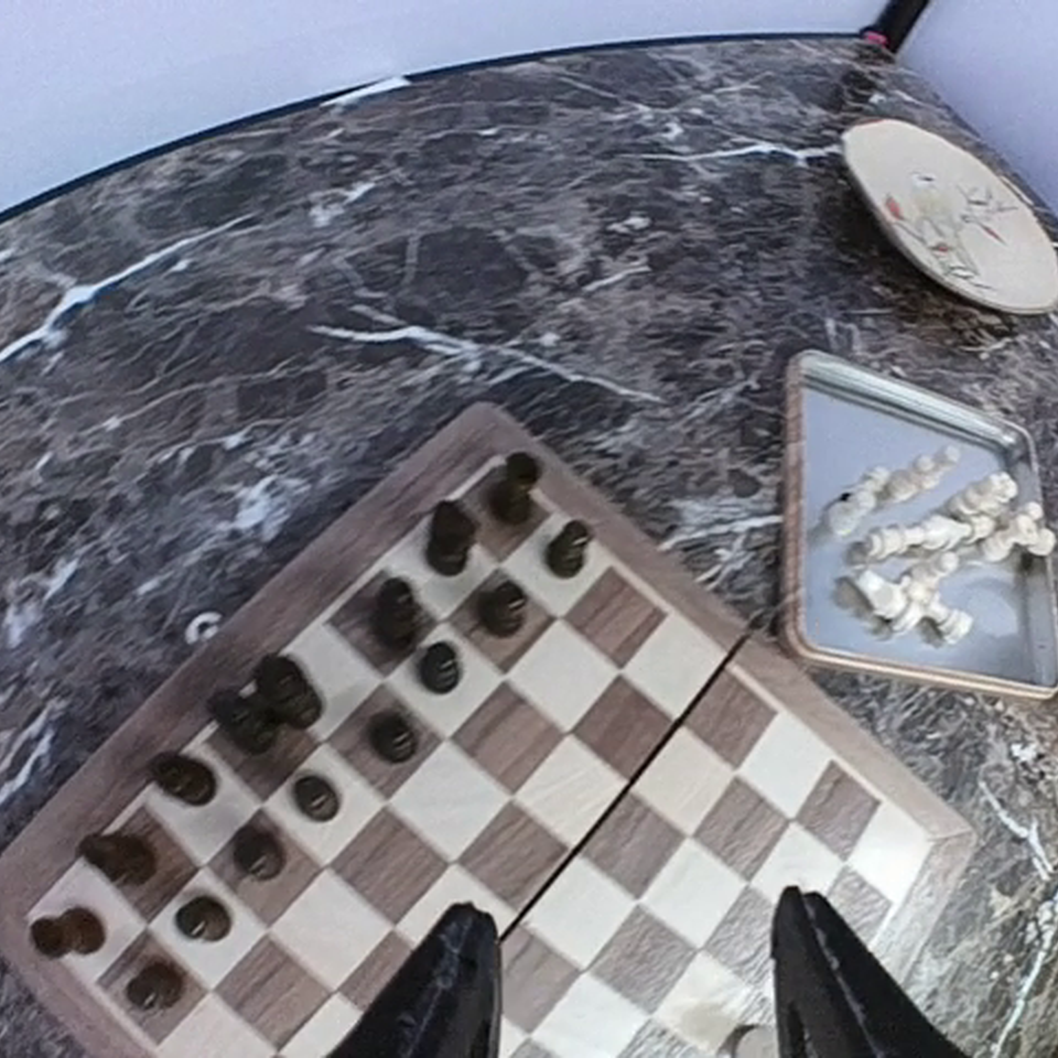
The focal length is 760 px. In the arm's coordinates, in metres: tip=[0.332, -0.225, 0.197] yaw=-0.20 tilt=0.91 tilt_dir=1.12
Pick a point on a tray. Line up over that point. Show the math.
Tray: at (851, 419)
Spot straight below the gripper: (493, 897)
Offset right in the picture: about 0.182 m
Offset up in the picture: about 0.233 m
Picture right, in the arm's axes = (cos(yaw), sin(yaw)) = (cos(-0.20), sin(-0.20)) = (0.980, -0.199)
Picture up, in the arm's axes = (-sin(yaw), cos(yaw)) = (0.199, 0.980)
Move = offset right * picture right + offset up * picture up = 0.182 * (0.980, -0.199) + 0.233 * (0.199, 0.980) = (0.225, 0.192) m
New position = tip + move = (0.332, -0.225) + (0.225, 0.192) = (0.557, -0.033) m
Length of the move = sqrt(0.225^2 + 0.192^2) = 0.296 m
Lined up before the move (within 0.02 m)? 0.296 >= 0.02, so no
